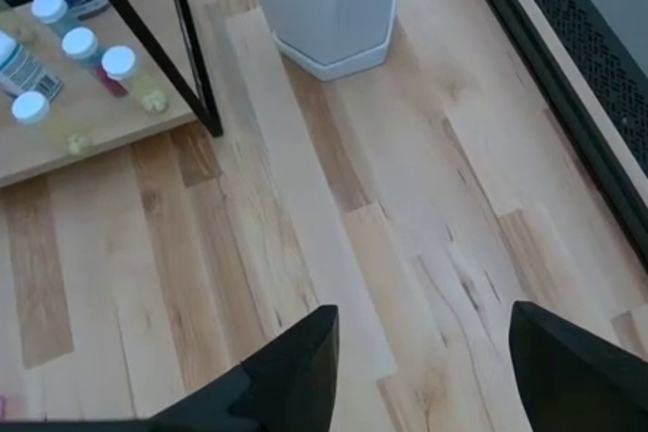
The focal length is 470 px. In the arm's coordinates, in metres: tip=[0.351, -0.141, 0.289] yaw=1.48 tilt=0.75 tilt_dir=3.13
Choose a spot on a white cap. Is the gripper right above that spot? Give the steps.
White cap: pixel (31, 104)
Spot straight below the gripper: (422, 407)
Offset right in the picture ≈ -0.298 m
Offset up in the picture ≈ 0.217 m
Picture right, in the arm's axes = (cos(yaw), sin(yaw)) = (cos(1.48), sin(1.48)) = (0.091, 0.996)
Picture up, in the arm's axes = (-sin(yaw), cos(yaw)) = (-0.996, 0.091)
Move = offset right * picture right + offset up * picture up = -0.298 * (0.091, 0.996) + 0.217 * (-0.996, 0.091) = (-0.243, -0.277) m
New position = tip + move = (0.351, -0.141) + (-0.243, -0.277) = (0.108, -0.418) m
Distance to move = sqrt((-0.243)^2 + (-0.277)^2) = 0.368 m
Lined up (within 0.02 m)? 0.368 >= 0.02, so no
